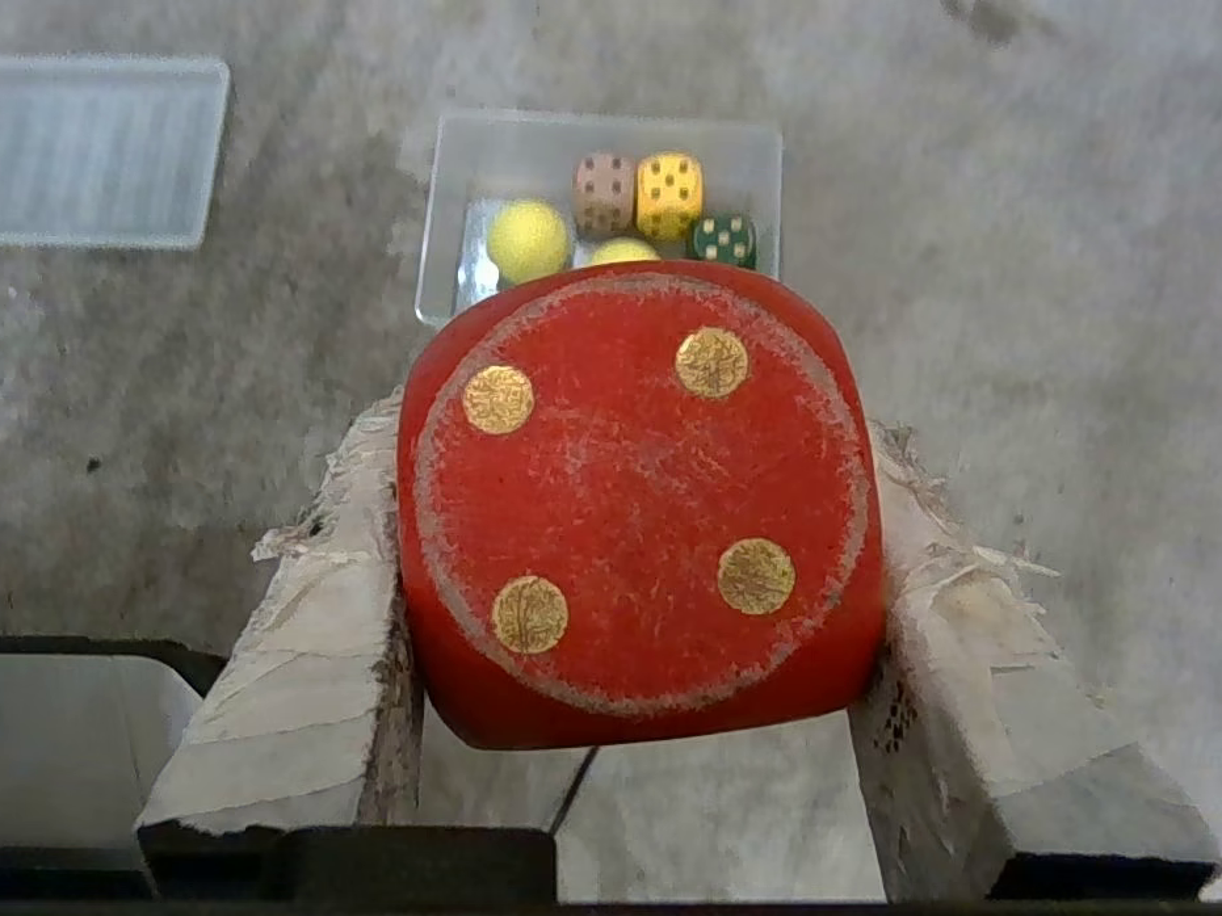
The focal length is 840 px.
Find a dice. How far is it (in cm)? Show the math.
Pixel: (670, 172)
Edge pixels: (670, 152), (670, 240)
Apparent size = 240 - 152 = 88 px
True size: about 6.8 cm
Depth = focal length * true size / apparent size = 840 * 6.8 / 88 = 64.9 cm
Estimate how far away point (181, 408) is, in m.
0.705
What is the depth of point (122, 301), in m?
0.728
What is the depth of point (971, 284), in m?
0.689
